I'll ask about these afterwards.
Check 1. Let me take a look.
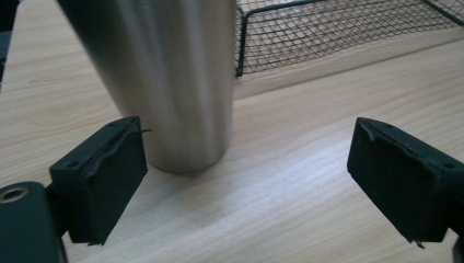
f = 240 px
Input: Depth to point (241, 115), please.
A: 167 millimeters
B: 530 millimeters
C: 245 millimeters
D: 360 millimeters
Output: C
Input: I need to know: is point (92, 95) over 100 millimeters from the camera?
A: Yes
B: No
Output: A
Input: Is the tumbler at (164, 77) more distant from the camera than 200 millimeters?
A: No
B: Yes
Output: A
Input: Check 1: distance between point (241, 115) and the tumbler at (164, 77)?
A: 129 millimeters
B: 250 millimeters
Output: A
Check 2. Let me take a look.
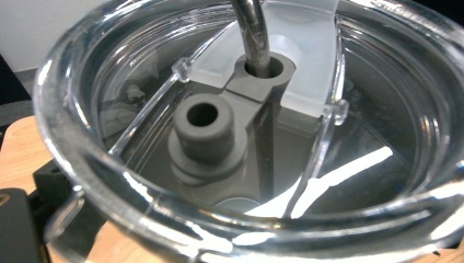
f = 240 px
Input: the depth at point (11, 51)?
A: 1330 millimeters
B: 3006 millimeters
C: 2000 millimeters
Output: A
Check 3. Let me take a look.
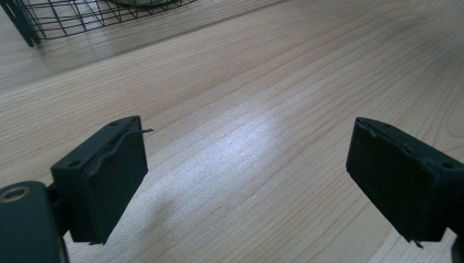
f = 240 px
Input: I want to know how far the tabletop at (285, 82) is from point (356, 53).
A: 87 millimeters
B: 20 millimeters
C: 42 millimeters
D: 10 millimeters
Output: A
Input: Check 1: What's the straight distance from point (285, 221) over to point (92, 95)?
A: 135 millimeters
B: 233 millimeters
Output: B
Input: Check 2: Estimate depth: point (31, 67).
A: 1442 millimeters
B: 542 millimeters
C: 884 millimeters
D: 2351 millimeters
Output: A
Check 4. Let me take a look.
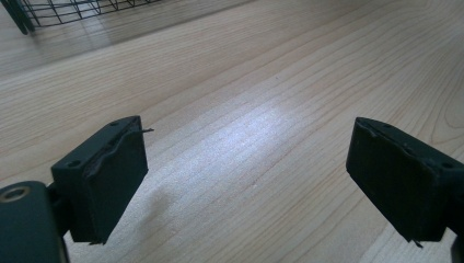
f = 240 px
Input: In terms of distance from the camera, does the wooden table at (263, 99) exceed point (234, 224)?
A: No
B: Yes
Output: B
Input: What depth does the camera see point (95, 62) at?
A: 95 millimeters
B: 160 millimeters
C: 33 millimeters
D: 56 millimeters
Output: B
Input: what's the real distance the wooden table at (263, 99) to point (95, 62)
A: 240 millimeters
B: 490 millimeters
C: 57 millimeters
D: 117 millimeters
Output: D
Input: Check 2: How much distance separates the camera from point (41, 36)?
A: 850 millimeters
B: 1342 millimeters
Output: B
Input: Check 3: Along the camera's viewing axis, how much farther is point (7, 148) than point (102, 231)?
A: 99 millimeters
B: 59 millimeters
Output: B
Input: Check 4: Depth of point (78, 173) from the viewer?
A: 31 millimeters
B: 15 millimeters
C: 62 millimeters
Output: C
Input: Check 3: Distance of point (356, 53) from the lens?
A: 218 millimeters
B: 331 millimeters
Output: A
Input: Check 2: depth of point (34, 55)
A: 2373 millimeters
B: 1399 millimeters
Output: B
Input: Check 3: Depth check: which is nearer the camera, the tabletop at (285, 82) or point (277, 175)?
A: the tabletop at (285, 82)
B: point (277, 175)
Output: B
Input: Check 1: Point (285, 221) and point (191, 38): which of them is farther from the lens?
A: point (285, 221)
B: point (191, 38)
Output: A
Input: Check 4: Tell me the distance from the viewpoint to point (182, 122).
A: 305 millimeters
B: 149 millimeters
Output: B
